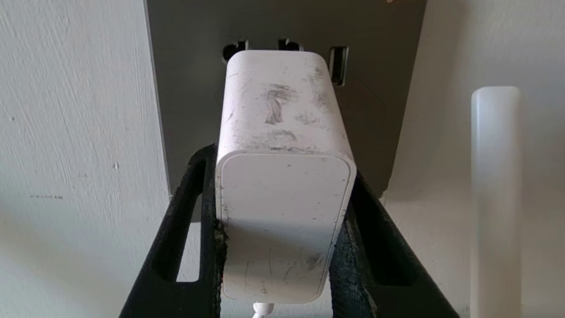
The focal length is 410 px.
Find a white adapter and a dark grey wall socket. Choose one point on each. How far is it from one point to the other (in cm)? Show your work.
White adapter: at (285, 171), depth ≈ 8.8 cm
Dark grey wall socket: at (347, 16), depth ≈ 12.6 cm
Gap in the image plane ≈ 5.4 cm
Depth gap = 12.6 − 8.8 = 3.8 cm
Distance = √(gap in the image plane² + depth gap²) = √(5.4² + 3.8²) = 6.6 cm
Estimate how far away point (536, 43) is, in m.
0.142
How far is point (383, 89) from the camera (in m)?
0.140
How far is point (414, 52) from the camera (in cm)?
13.3
